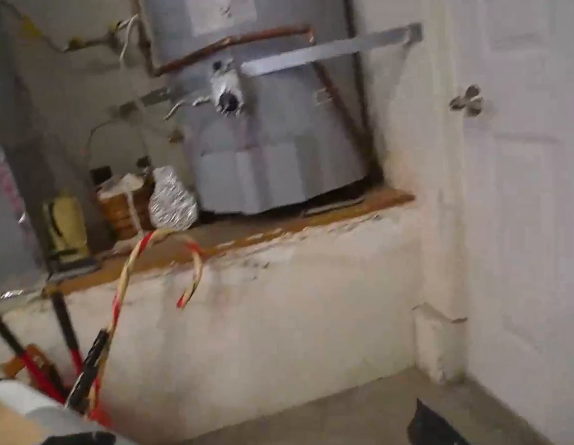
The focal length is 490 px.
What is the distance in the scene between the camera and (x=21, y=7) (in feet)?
5.784

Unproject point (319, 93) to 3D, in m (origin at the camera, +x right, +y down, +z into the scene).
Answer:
(0.096, -0.384, 1.481)

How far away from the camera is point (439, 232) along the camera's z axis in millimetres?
1444

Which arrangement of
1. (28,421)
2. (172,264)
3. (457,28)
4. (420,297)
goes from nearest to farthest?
(28,421) < (457,28) < (172,264) < (420,297)

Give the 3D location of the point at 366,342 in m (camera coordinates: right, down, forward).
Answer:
(0.267, 0.380, 1.570)

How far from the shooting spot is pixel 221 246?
1.379m

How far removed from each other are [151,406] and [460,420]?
93.4cm

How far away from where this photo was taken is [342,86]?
158.3 centimetres

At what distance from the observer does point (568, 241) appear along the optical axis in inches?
39.76

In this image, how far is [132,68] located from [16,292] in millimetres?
1000

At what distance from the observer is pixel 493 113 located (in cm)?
117.2

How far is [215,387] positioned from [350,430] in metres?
0.440

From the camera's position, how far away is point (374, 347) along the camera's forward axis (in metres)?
1.583

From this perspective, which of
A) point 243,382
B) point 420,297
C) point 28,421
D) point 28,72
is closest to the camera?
point 28,421

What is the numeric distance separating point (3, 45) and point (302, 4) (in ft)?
3.541

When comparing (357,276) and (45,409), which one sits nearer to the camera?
(45,409)

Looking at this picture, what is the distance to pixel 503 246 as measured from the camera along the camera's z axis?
4.040 ft

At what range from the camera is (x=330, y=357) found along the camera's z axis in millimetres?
1544

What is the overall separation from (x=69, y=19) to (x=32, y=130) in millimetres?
451

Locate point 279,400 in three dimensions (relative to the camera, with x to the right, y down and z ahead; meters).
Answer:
(-0.018, 0.570, 1.525)

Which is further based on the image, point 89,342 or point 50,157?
point 50,157

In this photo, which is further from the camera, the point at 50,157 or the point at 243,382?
the point at 50,157

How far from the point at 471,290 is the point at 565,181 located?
499 millimetres
